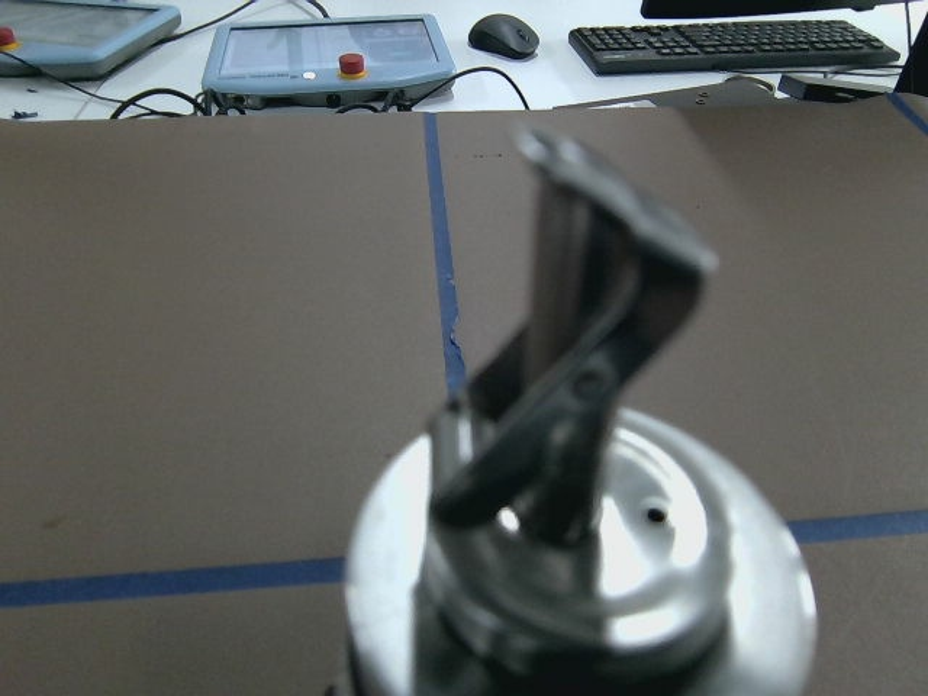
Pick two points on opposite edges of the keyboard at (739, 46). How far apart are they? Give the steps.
Actual span: about 44.2 cm
Edges: (578, 52), (882, 41)
Apparent span = sqrt((882 - 578)^2 + (52 - 41)^2) = 304 px
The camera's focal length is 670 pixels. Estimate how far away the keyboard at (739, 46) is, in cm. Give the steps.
Depth = focal length * actual span / apparent span = 670 * 44.2 / 304 = 97.4 cm
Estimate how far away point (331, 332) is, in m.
0.35
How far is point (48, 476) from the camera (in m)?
0.28
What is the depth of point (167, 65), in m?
0.88
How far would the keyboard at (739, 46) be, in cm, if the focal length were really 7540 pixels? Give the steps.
Depth = focal length * actual span / apparent span = 7540 * 44.2 / 304 = 1096.3 cm
